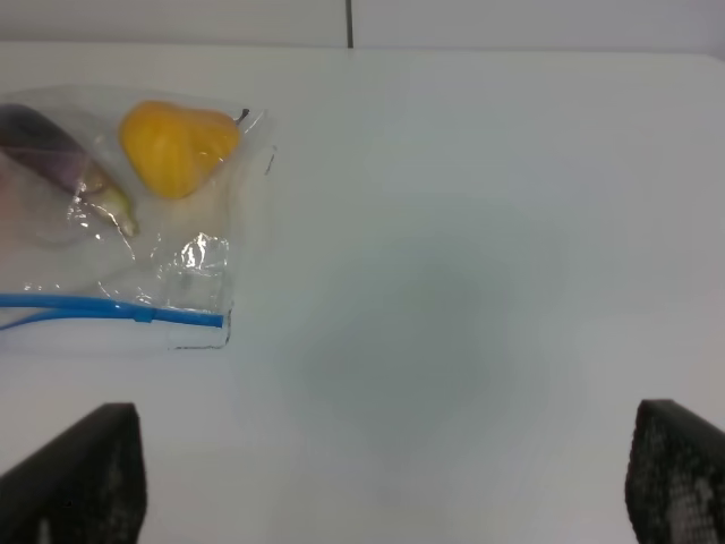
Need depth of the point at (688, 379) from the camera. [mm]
438
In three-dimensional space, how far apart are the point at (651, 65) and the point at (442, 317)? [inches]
15.1
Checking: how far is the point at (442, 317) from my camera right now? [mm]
479
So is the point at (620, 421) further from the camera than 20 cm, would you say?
yes
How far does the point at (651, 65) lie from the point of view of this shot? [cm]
67.7
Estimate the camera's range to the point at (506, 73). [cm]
67.9
